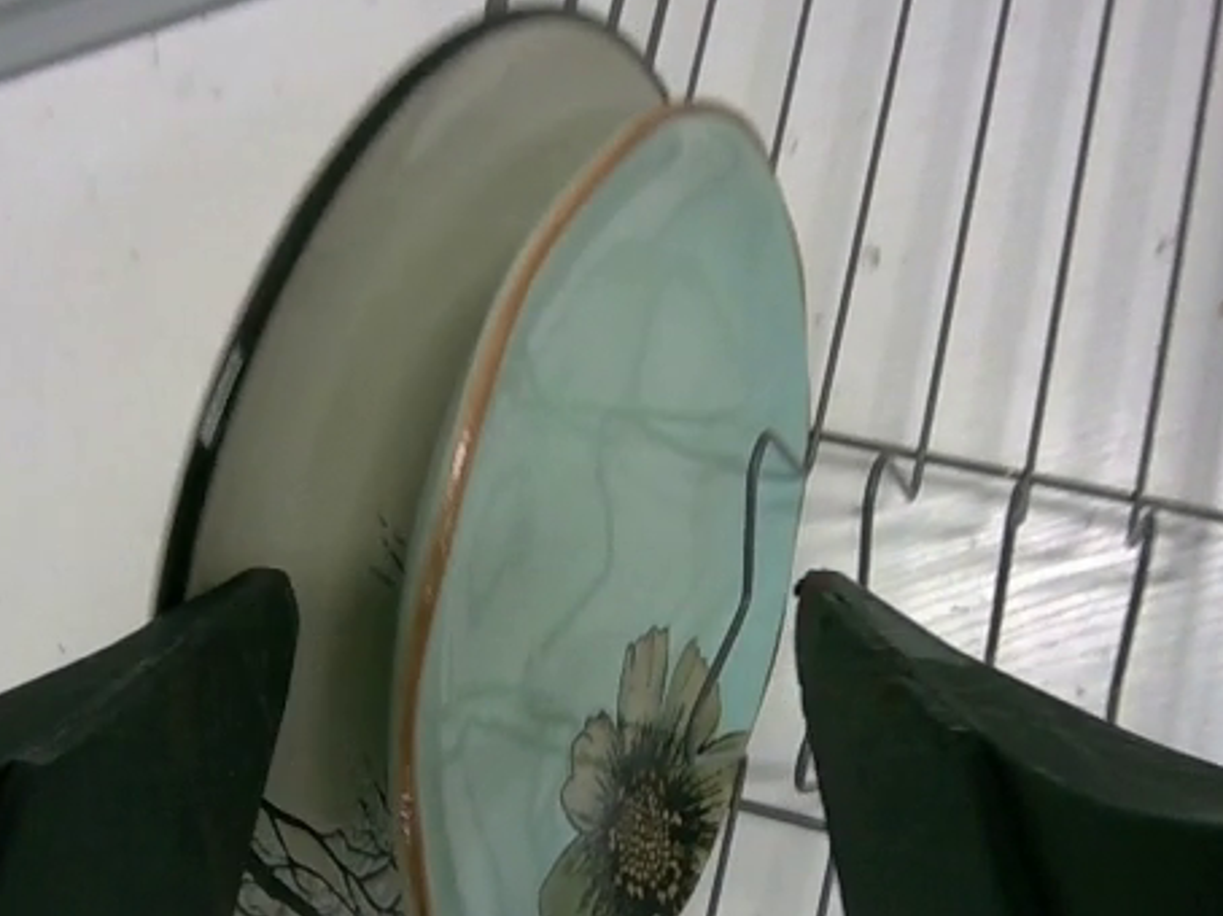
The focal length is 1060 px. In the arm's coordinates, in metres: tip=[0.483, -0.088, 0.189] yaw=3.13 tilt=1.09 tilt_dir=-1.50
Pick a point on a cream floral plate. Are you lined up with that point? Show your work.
Cream floral plate: pixel (346, 356)
Spot straight below the gripper: (567, 607)
Gap right in the image: about -0.022 m
Gap up in the image: about 0.030 m
Image right, in the arm's axes = (cos(yaw), sin(yaw)) = (cos(3.13), sin(3.13)) = (-1.000, 0.012)
Image up, in the arm's axes = (-sin(yaw), cos(yaw)) = (-0.012, -1.000)
Move = gap right * image right + gap up * image up = -0.022 * (-1.000, 0.012) + 0.030 * (-0.012, -1.000) = (0.022, -0.030) m
Target = tip + move = (0.483, -0.088) + (0.022, -0.030) = (0.505, -0.118) m
Length of the move = sqrt(0.022^2 + (-0.030)^2) = 0.037 m
Lined up (within 0.02 m)? 0.037 >= 0.02, so no
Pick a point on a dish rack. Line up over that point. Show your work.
Dish rack: pixel (1065, 165)
Spot straight below the gripper: (567, 607)
Gap right in the image: about 0.135 m
Gap up in the image: about 0.148 m
Image right, in the arm's axes = (cos(yaw), sin(yaw)) = (cos(3.13), sin(3.13)) = (-1.000, 0.012)
Image up, in the arm's axes = (-sin(yaw), cos(yaw)) = (-0.012, -1.000)
Move = gap right * image right + gap up * image up = 0.135 * (-1.000, 0.012) + 0.148 * (-0.012, -1.000) = (-0.137, -0.146) m
Target = tip + move = (0.483, -0.088) + (-0.137, -0.146) = (0.346, -0.234) m
Length of the move = sqrt((-0.137)^2 + (-0.146)^2) = 0.200 m
Lined up before the move (within 0.02 m)? 0.200 >= 0.02, so no
